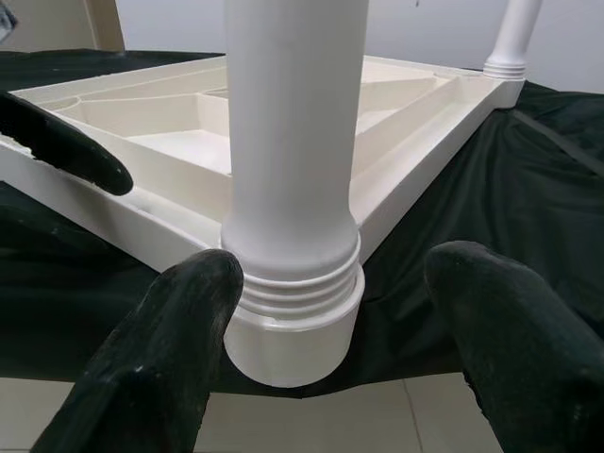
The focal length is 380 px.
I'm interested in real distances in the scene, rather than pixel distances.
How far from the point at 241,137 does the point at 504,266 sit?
7.4cm

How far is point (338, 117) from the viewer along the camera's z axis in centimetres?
10.5

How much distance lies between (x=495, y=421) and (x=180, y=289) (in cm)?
6.5

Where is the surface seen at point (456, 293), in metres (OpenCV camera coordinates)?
(0.035, 0.016, 0.086)

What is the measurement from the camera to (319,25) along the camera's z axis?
0.090 m

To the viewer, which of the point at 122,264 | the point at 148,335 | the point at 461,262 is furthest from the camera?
the point at 122,264

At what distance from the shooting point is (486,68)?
0.450 metres

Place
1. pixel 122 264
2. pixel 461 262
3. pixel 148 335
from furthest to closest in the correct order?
pixel 122 264 > pixel 461 262 > pixel 148 335

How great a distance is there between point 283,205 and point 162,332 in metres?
0.060

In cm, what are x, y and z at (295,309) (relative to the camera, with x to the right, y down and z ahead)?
(-0.2, 3.0, 12.7)

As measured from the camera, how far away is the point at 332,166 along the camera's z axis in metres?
0.112

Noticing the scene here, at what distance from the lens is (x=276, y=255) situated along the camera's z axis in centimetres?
12.1

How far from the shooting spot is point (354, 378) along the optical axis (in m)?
0.158

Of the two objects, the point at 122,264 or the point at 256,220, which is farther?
the point at 122,264

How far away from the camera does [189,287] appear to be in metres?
0.073

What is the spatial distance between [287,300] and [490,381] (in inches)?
2.64

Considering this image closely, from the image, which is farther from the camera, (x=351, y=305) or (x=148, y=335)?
(x=351, y=305)

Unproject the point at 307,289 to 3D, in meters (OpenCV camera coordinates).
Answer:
(0.002, 0.022, 0.124)

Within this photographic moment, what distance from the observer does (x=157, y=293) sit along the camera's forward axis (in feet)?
0.233

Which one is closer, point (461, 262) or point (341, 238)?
point (461, 262)

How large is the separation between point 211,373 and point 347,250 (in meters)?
0.068

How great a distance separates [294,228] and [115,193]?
4.46 inches

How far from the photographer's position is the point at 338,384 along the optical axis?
0.155 metres
